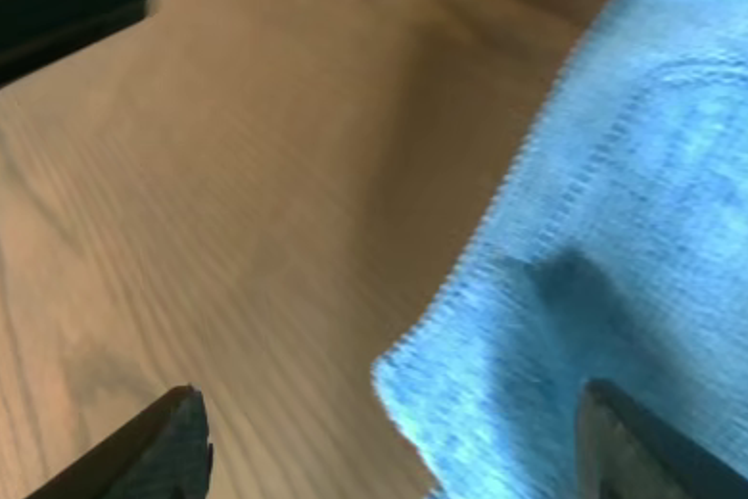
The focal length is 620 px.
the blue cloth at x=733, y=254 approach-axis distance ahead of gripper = 0.038 meters.
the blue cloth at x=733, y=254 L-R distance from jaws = Right by 0.071 meters.
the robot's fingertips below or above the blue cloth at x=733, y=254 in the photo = Below.
